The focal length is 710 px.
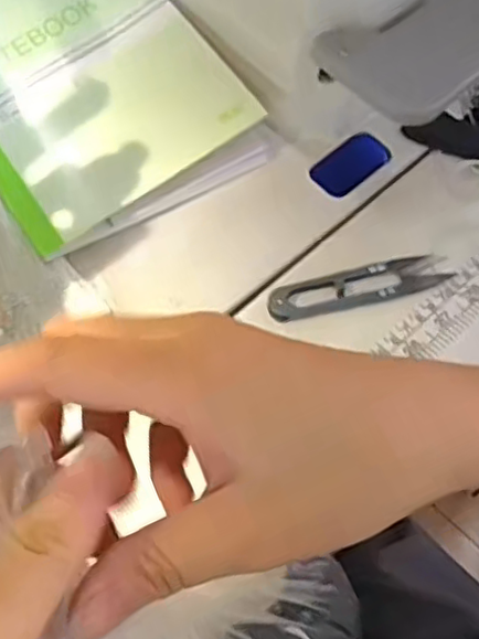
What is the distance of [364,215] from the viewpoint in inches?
16.26

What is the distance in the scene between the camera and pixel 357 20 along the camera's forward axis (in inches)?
13.71

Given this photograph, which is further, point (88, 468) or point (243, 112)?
point (243, 112)

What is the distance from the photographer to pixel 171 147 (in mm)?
385

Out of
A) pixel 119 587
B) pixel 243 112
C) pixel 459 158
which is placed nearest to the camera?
pixel 119 587

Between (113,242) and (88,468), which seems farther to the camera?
(113,242)

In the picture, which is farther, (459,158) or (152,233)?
(459,158)

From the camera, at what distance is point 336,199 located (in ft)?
1.381

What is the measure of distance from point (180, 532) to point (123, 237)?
0.233m

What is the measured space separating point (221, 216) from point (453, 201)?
138mm

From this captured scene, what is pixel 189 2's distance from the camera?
409mm

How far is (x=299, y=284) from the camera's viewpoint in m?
0.388

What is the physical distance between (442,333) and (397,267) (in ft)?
0.148

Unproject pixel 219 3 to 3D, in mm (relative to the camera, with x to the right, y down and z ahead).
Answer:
(-11, -176, 393)

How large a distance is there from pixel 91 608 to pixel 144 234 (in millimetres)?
245

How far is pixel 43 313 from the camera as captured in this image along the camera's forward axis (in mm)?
361

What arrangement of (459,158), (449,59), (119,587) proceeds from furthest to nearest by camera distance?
(459,158) → (449,59) → (119,587)

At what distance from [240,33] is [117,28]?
76mm

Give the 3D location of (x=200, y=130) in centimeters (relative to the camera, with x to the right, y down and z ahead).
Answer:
(-2.2, -10.3, 38.7)

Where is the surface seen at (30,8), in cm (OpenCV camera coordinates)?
(-12.8, -19.1, 42.9)

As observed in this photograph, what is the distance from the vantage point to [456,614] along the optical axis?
45.2 cm

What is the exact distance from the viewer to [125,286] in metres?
0.382

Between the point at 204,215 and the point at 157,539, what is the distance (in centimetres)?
24.7
